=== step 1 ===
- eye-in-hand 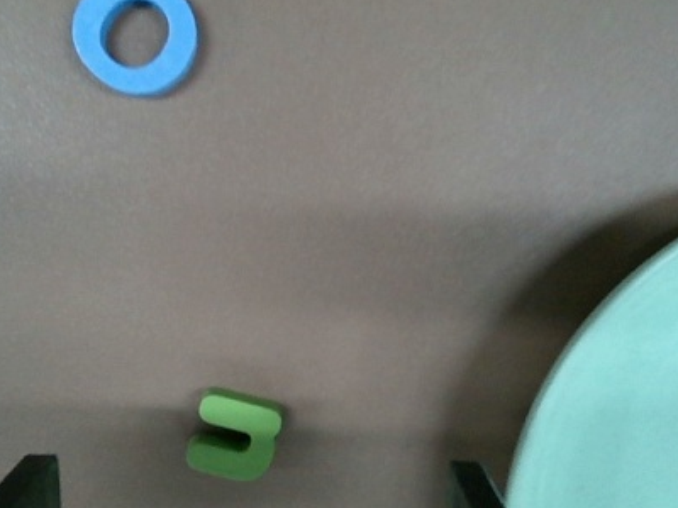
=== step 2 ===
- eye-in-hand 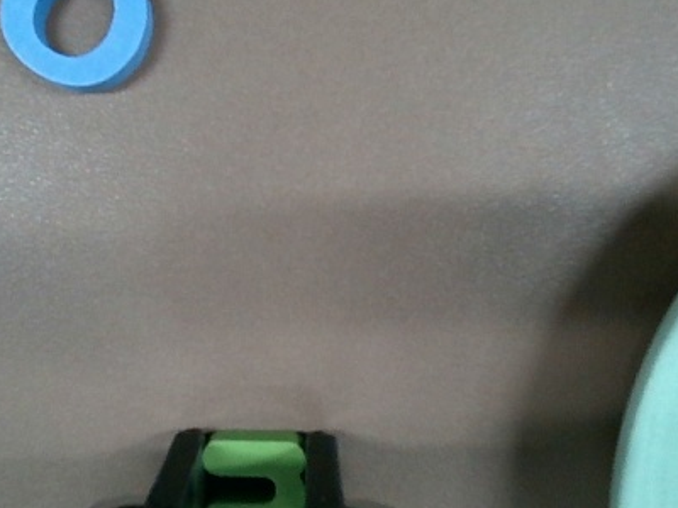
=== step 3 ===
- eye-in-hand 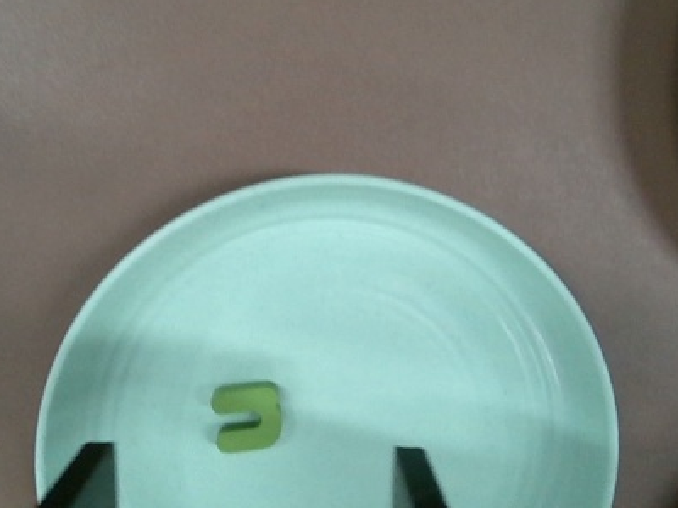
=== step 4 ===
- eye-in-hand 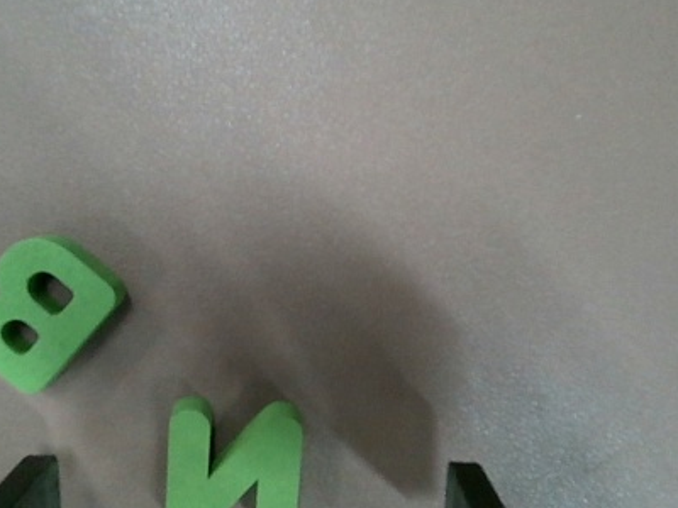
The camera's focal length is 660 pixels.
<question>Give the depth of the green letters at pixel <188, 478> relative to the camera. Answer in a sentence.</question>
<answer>I'd estimate 14.6 cm.</answer>
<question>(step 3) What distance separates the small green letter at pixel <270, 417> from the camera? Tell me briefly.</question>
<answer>23.2 cm, roughly.</answer>
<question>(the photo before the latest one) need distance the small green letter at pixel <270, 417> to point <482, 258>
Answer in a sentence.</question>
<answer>My estimate is 9.2 cm.</answer>
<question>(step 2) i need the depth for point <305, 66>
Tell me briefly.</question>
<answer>Roughly 15.1 cm.</answer>
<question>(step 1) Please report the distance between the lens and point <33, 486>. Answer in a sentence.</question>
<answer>I'd say 13.5 cm.</answer>
